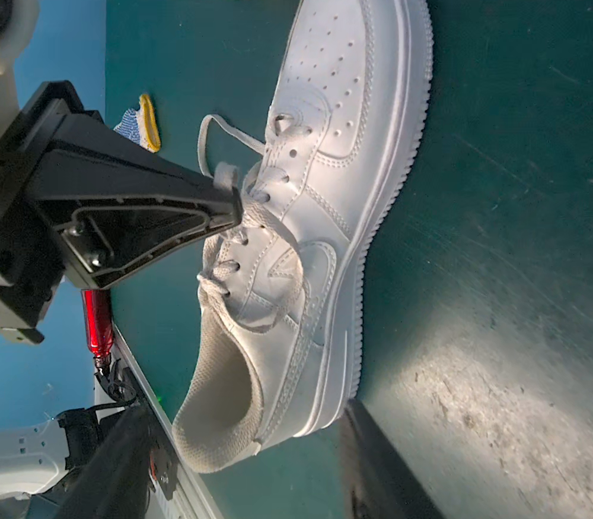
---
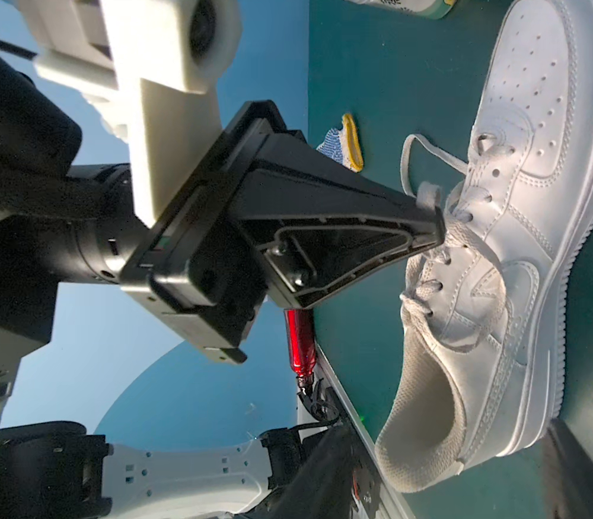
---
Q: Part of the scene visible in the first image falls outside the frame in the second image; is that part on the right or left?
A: right
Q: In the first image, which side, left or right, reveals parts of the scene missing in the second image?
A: right
